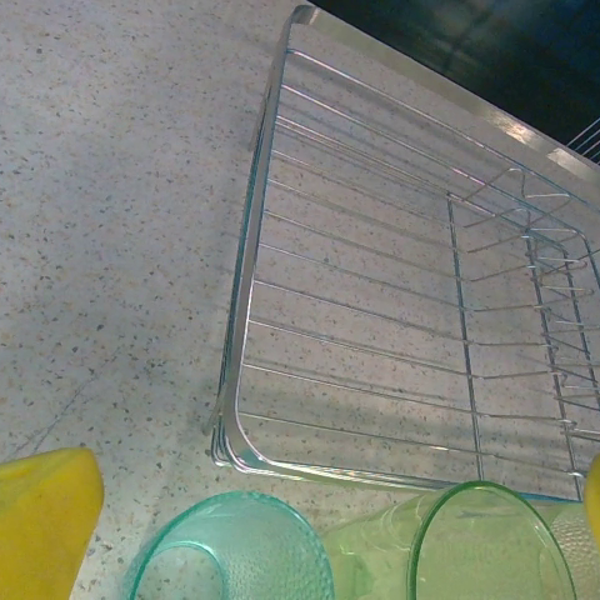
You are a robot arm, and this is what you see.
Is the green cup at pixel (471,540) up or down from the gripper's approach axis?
To aim directly at the green cup at pixel (471,540), the end effector must shift, in its own frame, down.
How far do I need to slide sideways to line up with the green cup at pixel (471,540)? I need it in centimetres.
Around 5.6 cm to the right.
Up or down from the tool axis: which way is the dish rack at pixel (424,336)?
To aim directly at the dish rack at pixel (424,336), the end effector must shift, in its own frame, down.
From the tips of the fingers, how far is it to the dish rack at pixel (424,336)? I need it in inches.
Around 12.9 in to the dish rack at pixel (424,336).
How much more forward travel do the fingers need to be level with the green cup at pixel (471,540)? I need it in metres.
About 0.071 m.
